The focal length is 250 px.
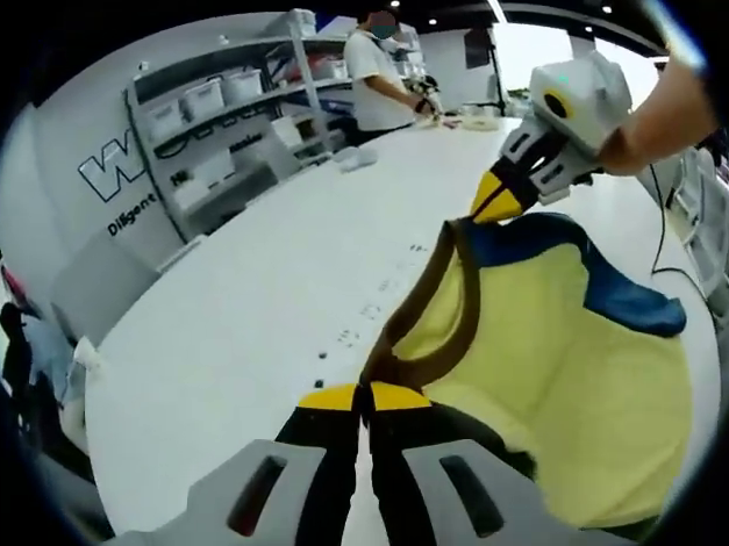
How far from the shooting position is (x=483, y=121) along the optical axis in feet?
3.435

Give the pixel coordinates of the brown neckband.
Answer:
(416, 313)

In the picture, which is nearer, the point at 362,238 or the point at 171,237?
the point at 362,238

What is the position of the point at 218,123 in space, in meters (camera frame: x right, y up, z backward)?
(-1.403, 1.415, -1.724)

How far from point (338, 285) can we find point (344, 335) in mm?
84

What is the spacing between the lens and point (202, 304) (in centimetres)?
36.6

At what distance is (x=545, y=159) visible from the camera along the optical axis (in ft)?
0.554

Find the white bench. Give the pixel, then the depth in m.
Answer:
(259, 295), 0.350 m

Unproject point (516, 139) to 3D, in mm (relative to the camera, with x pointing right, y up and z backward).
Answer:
(144, 126, -176)

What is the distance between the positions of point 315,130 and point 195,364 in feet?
8.285

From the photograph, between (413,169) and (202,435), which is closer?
(202,435)

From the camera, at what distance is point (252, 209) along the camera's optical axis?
0.678m

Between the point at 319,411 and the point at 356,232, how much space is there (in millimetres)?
362

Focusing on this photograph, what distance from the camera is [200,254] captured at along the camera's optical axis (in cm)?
53.4

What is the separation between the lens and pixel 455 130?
0.984 m

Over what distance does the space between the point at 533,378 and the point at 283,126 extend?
2299mm

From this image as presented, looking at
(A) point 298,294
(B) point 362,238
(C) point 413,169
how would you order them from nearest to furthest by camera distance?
(A) point 298,294 → (B) point 362,238 → (C) point 413,169

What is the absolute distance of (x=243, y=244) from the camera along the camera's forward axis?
50.4 cm

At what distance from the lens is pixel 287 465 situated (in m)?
0.047

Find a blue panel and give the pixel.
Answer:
(631, 301)
